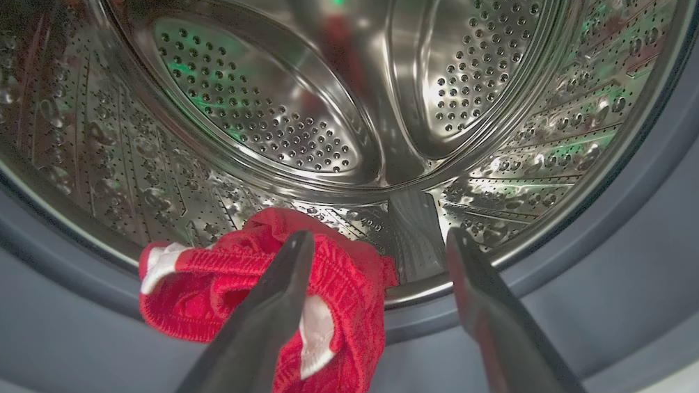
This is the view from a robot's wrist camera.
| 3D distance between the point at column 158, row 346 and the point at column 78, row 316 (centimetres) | 4.2 |
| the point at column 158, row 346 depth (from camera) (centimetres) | 19.3 |
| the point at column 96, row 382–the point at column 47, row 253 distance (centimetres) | 7.6 |
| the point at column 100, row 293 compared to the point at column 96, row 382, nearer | point at column 96, row 382 |
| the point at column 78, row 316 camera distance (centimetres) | 18.2 |
